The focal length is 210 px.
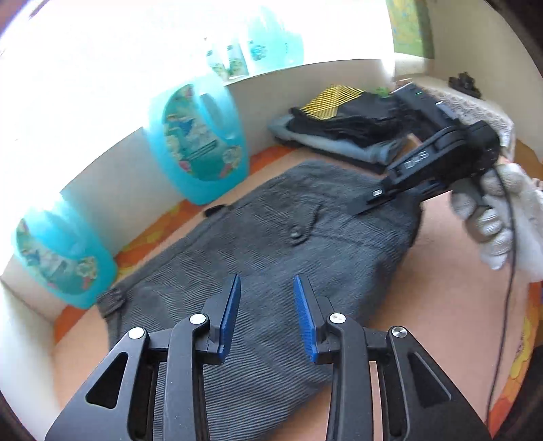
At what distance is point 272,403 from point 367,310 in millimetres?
119

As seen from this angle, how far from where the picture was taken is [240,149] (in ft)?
1.260

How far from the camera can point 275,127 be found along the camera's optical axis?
449 mm

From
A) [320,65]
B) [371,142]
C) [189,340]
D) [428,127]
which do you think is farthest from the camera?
[320,65]

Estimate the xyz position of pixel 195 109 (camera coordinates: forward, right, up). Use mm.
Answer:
(283, -114, 185)

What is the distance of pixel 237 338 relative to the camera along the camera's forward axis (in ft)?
0.583

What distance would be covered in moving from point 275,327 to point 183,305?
10.8cm

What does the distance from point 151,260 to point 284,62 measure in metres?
0.628

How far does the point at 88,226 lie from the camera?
274 millimetres

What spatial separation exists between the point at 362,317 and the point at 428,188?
0.552 ft

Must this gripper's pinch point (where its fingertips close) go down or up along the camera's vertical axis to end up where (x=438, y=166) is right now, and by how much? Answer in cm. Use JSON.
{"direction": "up", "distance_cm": 8.8}

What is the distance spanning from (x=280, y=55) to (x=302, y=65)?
0.107m

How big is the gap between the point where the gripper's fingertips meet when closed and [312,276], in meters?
0.089

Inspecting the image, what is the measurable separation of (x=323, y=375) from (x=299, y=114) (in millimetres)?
424

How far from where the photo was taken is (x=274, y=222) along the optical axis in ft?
0.902

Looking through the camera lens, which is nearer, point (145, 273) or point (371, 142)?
point (145, 273)

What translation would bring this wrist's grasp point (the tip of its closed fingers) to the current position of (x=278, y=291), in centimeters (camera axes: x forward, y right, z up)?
(8.4, 1.2, -3.6)

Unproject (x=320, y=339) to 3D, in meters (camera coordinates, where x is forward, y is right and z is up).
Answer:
(0.070, 0.021, -0.044)

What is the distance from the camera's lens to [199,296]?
22.2 cm

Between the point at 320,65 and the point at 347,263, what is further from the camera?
the point at 320,65

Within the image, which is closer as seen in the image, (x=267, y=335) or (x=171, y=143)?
(x=267, y=335)

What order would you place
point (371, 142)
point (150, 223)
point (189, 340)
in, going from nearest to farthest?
1. point (189, 340)
2. point (371, 142)
3. point (150, 223)

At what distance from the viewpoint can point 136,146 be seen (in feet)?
1.002

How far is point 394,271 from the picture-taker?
7.31 inches

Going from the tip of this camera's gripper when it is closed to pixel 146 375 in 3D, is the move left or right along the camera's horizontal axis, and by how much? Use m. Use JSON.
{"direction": "left", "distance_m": 0.043}

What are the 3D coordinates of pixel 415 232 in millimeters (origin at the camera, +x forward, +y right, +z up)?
(191, 166, -9)

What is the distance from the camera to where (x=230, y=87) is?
0.362 metres
